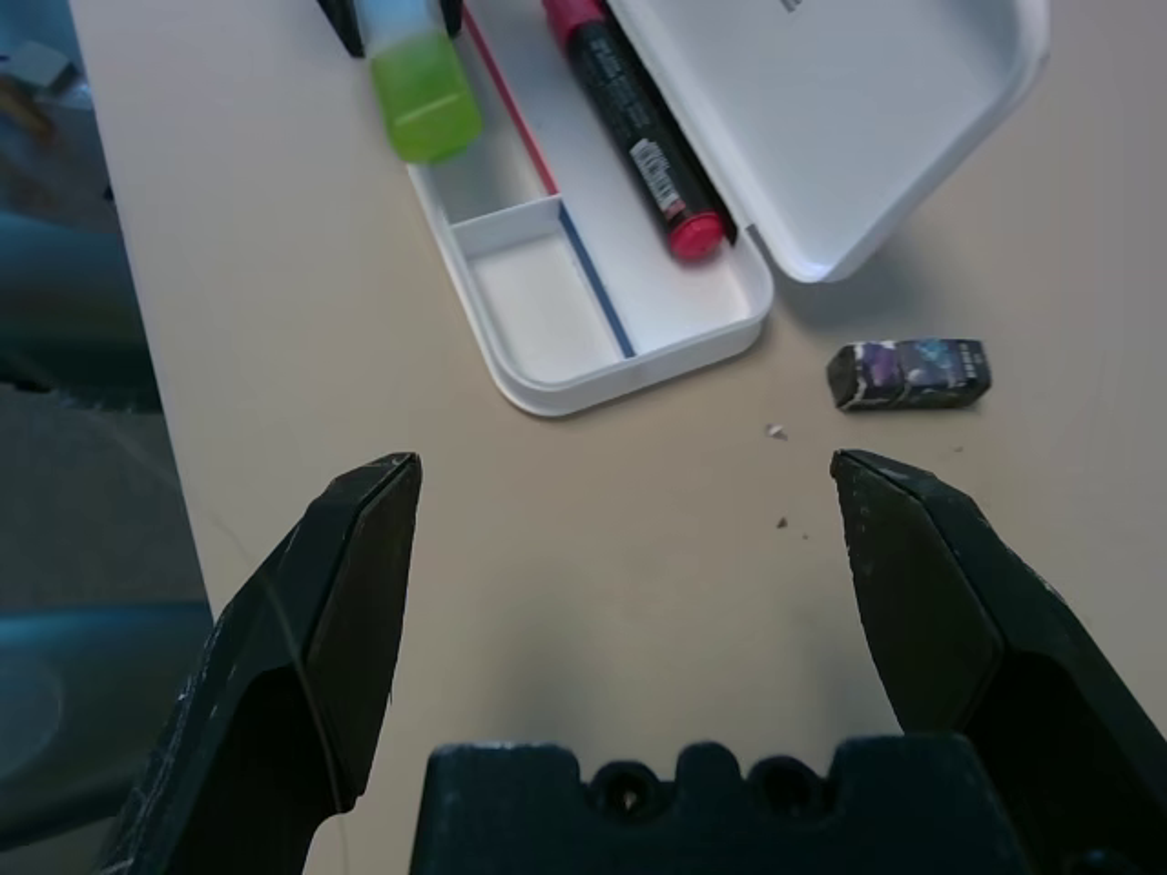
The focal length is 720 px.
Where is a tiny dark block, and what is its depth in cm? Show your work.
Position in the image: (907, 374)
Opposite edges: (826, 376), (990, 373)
Size in the image = √((990 - 826)² + (376 - 373)²) = 164 px
Actual size ≈ 4.6 cm
Depth = focal length · actual size / size in the image = 720 · 4.6 / 164 = 20.2 cm
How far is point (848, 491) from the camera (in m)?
0.116
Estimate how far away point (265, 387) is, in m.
0.208
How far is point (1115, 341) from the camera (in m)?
0.224
